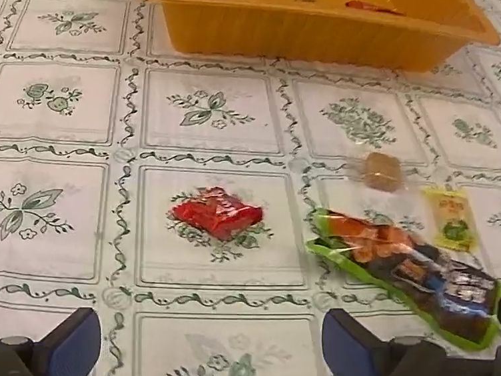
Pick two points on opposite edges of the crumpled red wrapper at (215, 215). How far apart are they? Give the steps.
Physical size ≈ 2.3 cm
Opposite edges: (207, 234), (227, 192)
Apparent size = √((227 - 207)² + (234 - 192)²) = 47 px
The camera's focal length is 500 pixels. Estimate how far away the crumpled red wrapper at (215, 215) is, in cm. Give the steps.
Distance = focal length · physical size / apparent size = 500 · 2.3 / 47 = 24.5 cm
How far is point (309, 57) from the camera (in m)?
0.353
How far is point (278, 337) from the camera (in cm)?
22.0
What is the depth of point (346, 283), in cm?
24.3
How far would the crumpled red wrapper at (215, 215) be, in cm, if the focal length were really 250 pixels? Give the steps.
Distance = focal length · physical size / apparent size = 250 · 2.3 / 47 = 12.2 cm
